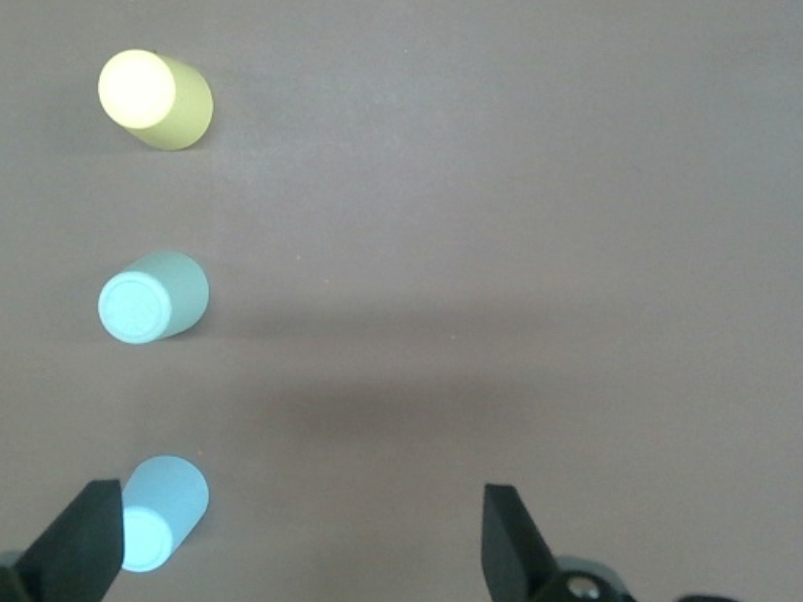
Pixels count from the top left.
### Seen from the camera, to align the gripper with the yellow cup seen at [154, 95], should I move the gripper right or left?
Left

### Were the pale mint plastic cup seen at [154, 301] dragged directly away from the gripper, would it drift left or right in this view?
Left

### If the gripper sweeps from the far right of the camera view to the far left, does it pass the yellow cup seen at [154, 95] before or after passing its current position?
After

